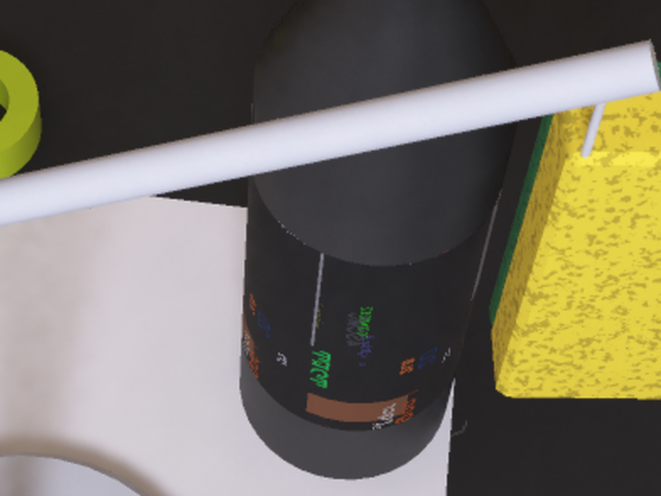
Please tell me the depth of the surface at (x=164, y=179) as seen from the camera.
39.0 centimetres
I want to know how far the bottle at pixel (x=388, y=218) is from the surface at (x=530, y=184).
10.7 centimetres
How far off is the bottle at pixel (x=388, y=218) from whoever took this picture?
54.0 centimetres
